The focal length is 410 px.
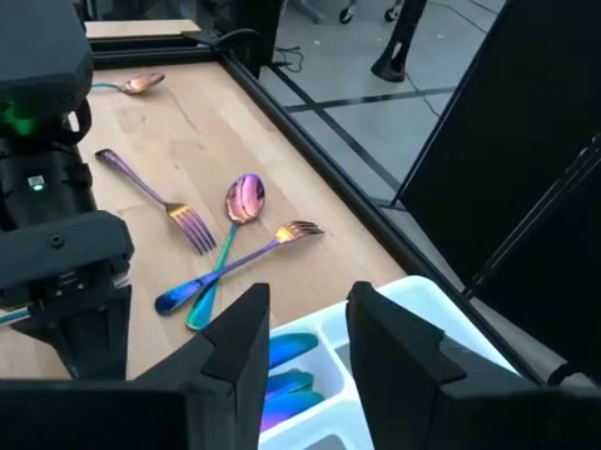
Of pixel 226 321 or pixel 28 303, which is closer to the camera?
pixel 226 321

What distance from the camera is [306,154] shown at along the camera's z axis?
543 mm

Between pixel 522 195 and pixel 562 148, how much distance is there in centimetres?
18.3

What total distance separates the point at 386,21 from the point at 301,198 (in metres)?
3.77

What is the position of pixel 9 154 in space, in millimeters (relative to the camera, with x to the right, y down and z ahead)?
(-151, -37, 199)

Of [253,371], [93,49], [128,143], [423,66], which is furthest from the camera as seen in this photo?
[423,66]

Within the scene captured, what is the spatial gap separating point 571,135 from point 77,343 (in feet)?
4.26

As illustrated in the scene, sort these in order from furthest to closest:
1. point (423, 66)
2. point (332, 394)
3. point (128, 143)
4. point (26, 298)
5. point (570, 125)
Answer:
point (423, 66), point (570, 125), point (128, 143), point (332, 394), point (26, 298)

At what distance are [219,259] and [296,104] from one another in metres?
2.09

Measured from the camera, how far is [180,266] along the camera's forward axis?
38.3 cm

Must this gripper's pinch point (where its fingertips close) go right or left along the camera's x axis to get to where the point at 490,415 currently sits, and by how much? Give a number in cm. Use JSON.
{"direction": "right", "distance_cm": 2.0}

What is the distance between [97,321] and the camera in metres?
0.21

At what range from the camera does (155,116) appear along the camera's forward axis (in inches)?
21.53

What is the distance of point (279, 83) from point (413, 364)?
8.535ft

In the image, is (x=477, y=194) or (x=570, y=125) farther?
(x=477, y=194)

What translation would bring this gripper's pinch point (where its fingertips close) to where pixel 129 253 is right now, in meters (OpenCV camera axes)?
(-0.078, -0.007, 0.064)

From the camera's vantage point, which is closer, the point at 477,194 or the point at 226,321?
the point at 226,321

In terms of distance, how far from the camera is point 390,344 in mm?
76

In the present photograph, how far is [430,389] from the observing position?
62 millimetres

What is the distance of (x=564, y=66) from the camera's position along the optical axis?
1.14 meters

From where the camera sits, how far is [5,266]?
146 millimetres

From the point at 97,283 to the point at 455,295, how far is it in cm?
32.7

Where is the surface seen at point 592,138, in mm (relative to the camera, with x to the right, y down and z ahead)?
(752, -225, 1099)

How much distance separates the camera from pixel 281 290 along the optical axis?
0.39 m

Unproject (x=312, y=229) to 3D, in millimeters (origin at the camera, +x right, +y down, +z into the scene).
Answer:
(12, 5, 444)

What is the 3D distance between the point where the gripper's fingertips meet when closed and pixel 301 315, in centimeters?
27.3

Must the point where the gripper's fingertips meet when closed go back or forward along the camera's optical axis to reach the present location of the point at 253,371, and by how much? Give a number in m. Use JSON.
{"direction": "back", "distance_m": 0.039}
